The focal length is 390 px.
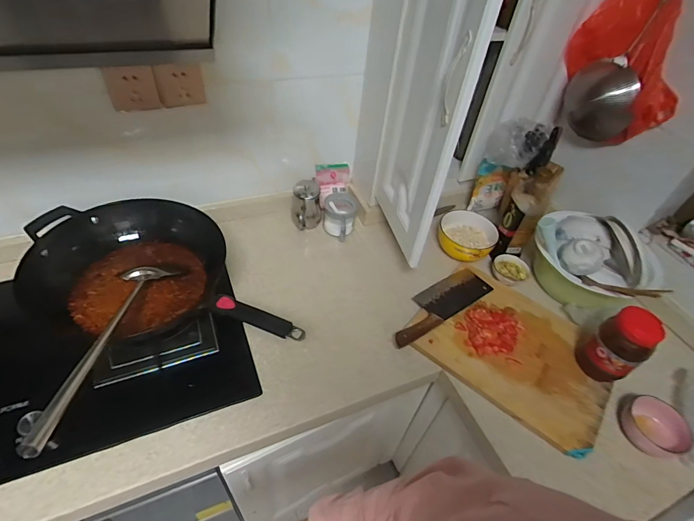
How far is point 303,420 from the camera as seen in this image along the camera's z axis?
72.8 centimetres

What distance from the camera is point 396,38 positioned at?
77.8 centimetres

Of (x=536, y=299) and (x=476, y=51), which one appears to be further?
(x=536, y=299)

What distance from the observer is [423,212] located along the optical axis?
31.08 inches

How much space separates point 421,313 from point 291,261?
353mm

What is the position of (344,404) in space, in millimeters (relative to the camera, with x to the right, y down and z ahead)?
(-5, 275, 749)

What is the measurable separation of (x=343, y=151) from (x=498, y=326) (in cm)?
61.4

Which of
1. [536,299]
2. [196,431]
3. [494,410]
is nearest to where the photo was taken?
[196,431]

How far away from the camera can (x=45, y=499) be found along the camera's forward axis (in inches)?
23.38

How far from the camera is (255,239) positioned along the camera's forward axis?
1025 millimetres

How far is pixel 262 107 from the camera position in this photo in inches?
36.60

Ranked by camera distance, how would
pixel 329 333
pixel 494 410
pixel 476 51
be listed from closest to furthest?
pixel 476 51 → pixel 494 410 → pixel 329 333

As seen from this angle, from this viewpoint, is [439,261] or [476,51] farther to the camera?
[439,261]

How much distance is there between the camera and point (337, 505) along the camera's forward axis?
0.414 m

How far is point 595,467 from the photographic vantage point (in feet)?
2.292

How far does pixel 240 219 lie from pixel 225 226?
6.8cm

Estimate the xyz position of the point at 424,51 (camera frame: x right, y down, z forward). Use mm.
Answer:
(137, -371, 695)

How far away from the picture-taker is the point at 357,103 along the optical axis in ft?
3.245

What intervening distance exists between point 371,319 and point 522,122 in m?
0.608

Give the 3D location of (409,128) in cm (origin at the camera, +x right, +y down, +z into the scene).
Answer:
(12.7, -27.1, 79.8)

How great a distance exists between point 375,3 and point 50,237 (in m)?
0.798

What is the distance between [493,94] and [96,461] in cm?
110.6
